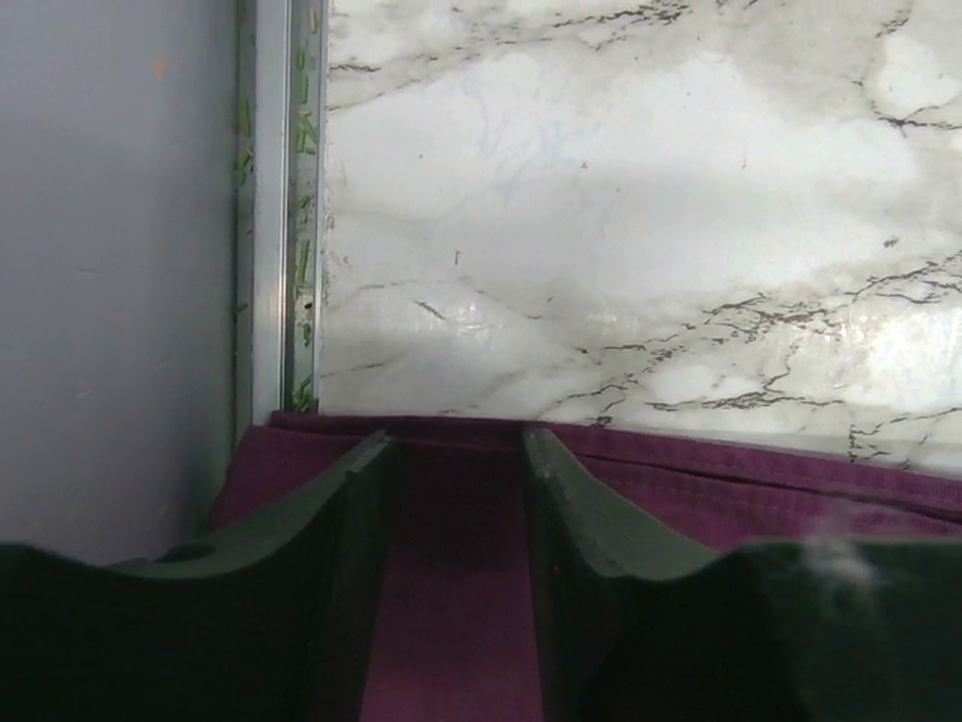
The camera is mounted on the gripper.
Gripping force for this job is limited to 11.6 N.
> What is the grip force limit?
11.6 N
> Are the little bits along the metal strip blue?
Green
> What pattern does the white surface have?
Marble
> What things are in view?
A purple cloth, a marble-patterned surface, a metal strip with green bits, a grey panel and dark gripper fingers.
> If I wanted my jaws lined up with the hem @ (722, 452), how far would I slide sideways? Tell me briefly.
Close to 66 mm to the right.
